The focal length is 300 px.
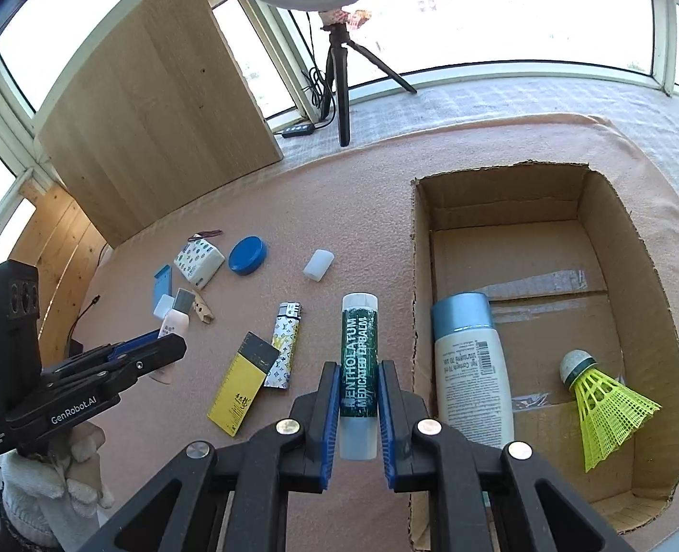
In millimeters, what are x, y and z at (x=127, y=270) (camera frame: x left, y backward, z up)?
(450, -508, 20)

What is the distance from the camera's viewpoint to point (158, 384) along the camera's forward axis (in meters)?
0.30

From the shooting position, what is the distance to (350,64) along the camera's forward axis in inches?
18.54

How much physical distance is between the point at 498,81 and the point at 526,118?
0.575 feet

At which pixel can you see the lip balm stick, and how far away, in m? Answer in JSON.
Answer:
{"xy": [359, 374], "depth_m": 0.111}

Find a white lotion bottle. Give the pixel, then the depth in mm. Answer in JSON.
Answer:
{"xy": [474, 374], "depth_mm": 158}

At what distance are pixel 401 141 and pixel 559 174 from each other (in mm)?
232

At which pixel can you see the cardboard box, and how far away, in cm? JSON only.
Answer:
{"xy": [596, 192], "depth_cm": 16.9}

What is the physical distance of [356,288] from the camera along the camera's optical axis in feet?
0.88

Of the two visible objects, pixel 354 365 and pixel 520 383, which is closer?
pixel 354 365

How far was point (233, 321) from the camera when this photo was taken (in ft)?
0.99

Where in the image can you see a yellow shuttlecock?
(606, 402)

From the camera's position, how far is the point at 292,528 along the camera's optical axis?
167 millimetres

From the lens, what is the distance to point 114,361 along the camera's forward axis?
136 millimetres

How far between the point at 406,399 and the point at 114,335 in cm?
53.0

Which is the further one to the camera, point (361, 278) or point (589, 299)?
point (361, 278)

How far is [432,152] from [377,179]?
80mm

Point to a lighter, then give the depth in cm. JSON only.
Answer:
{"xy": [285, 345], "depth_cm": 25.0}

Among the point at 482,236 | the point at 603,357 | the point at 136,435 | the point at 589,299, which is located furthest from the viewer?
the point at 136,435

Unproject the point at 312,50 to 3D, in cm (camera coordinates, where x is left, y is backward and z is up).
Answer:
(5.4, -40.5, 39.4)

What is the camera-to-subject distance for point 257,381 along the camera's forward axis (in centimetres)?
24.2

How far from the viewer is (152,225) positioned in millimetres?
560
